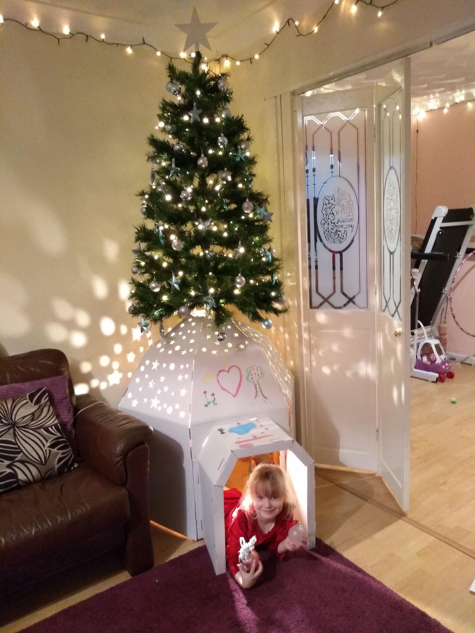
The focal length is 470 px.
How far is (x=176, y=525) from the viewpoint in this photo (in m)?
2.38

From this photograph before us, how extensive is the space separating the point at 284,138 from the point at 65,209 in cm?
131

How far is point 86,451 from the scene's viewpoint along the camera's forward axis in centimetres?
229

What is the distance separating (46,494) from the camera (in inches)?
78.1

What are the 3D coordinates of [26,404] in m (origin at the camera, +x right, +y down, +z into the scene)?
(-1.00, 0.41, 2.23)

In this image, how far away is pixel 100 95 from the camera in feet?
8.82

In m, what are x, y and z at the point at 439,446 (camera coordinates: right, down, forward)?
(1.36, 0.88, 3.18)

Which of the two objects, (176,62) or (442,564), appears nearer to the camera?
(442,564)

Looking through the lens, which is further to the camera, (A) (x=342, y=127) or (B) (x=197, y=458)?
(A) (x=342, y=127)

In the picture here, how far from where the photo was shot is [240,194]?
2.29m

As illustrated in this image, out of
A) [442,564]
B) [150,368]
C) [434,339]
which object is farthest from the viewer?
[434,339]

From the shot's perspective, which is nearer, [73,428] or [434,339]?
[73,428]

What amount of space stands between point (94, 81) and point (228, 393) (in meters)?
1.90

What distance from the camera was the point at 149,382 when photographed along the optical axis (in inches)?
97.3

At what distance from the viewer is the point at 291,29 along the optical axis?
2.62 metres

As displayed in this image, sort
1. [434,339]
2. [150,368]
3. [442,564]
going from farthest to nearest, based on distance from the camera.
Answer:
[434,339]
[150,368]
[442,564]

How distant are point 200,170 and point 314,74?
89 centimetres

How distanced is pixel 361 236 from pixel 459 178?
104 inches

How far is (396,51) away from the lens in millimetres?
2186

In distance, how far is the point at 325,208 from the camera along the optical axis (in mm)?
2820

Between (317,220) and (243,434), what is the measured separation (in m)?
1.39

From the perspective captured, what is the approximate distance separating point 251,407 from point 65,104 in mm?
1915

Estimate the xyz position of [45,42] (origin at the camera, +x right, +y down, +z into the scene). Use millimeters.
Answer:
(-1010, -1441, 2477)
